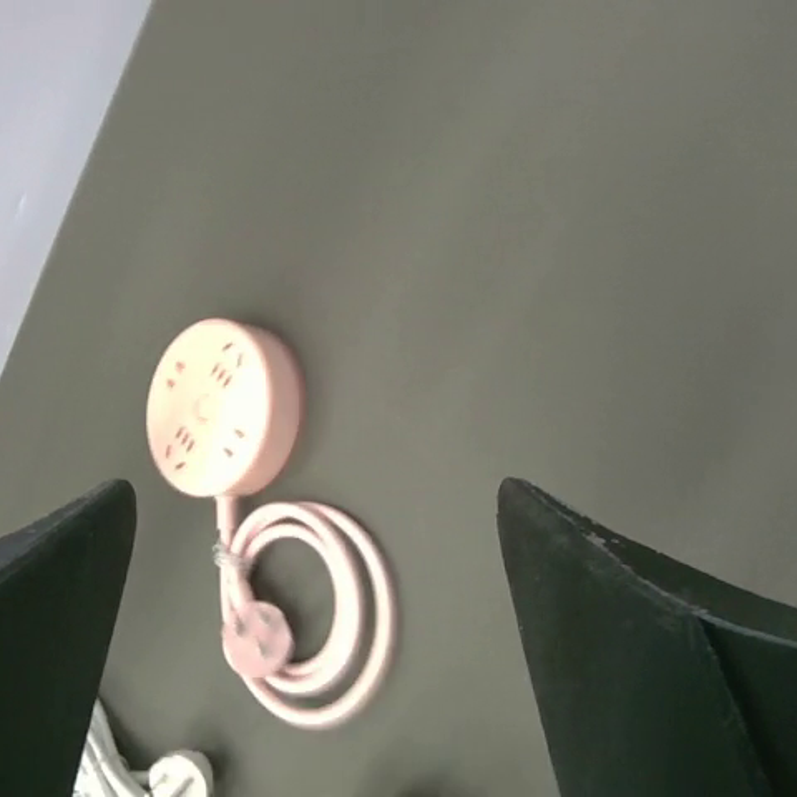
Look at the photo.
The gap from the gripper tips to the round pink disc is around 21.5 centimeters.
